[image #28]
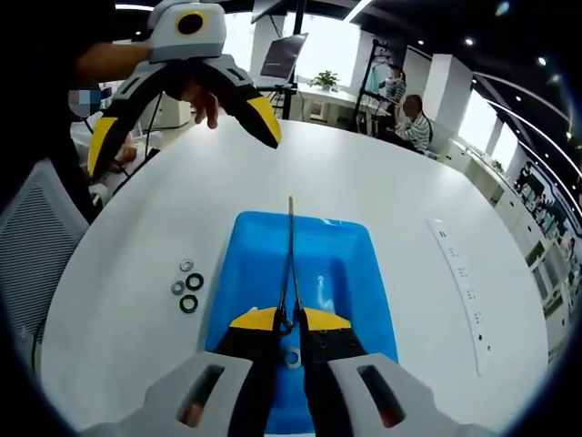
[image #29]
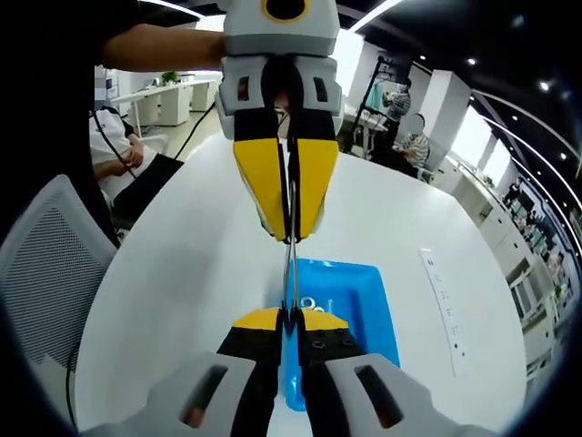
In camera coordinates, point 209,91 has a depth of 2905 millimetres.
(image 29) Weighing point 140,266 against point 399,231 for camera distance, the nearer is point 140,266.
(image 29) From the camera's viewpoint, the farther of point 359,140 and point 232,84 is point 359,140.
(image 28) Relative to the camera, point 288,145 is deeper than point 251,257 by 232 millimetres.
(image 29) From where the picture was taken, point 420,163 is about 1681 millimetres away.
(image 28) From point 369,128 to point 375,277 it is 2239 millimetres.
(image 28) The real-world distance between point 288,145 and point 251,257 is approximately 317 millimetres.
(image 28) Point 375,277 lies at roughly 141 millimetres from the camera.
